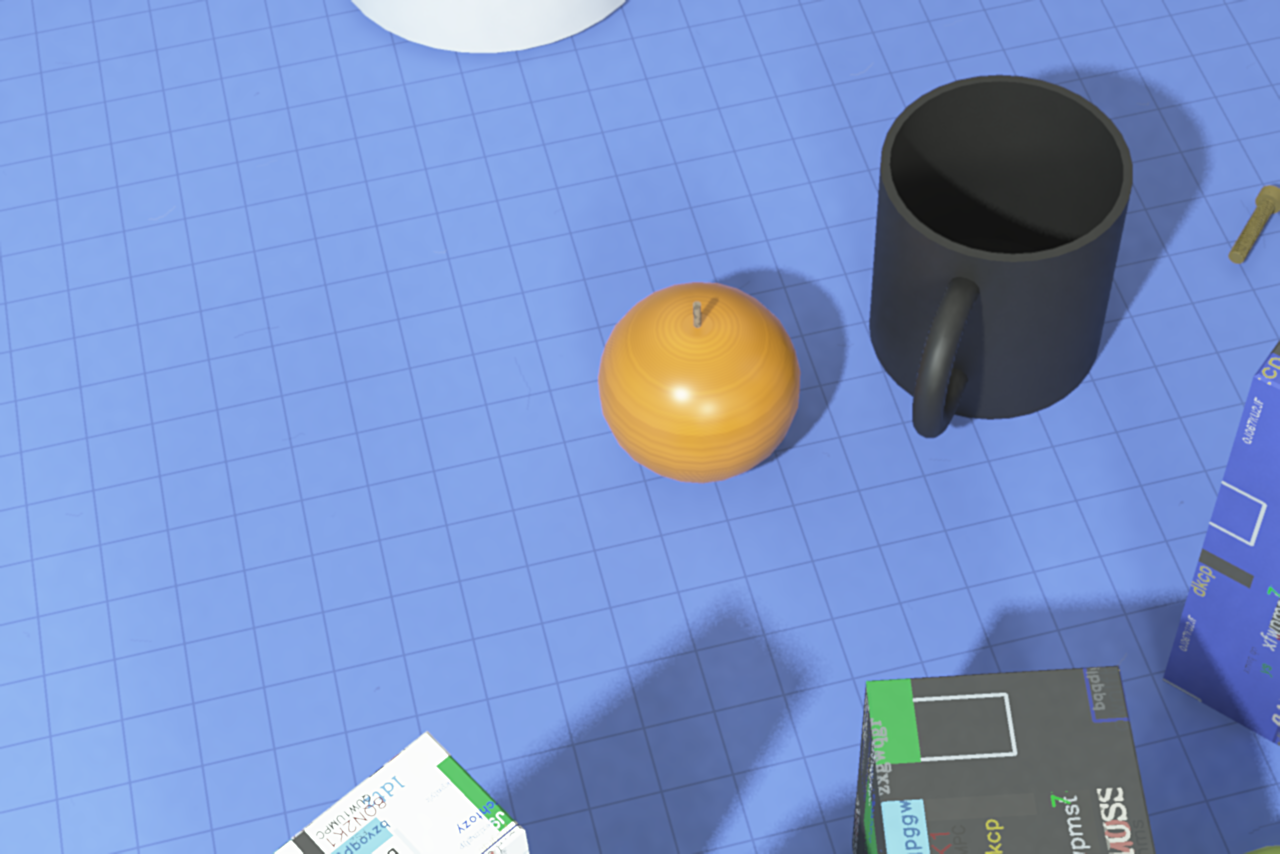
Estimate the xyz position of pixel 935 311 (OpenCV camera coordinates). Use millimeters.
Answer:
(94, -37, 724)

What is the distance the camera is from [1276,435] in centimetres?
58.4

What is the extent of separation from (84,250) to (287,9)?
0.445 ft

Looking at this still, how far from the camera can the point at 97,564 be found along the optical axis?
740mm

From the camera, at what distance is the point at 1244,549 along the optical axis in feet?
2.06

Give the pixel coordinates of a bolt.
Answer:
(1256, 222)

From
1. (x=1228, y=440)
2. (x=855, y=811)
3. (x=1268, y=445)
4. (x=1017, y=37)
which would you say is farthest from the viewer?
(x=1017, y=37)

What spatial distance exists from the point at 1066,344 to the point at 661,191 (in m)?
0.17

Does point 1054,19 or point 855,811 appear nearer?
point 855,811

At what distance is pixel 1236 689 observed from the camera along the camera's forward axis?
2.223ft

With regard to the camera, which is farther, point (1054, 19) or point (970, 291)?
point (1054, 19)

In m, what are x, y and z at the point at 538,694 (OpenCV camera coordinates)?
(-0.031, 0.083, 0.706)

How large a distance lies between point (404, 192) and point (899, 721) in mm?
330

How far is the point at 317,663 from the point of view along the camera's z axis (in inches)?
28.15

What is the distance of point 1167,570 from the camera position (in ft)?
2.37

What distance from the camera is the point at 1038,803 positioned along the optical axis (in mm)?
569

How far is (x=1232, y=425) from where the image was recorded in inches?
29.72

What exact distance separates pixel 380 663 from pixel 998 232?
0.26 meters
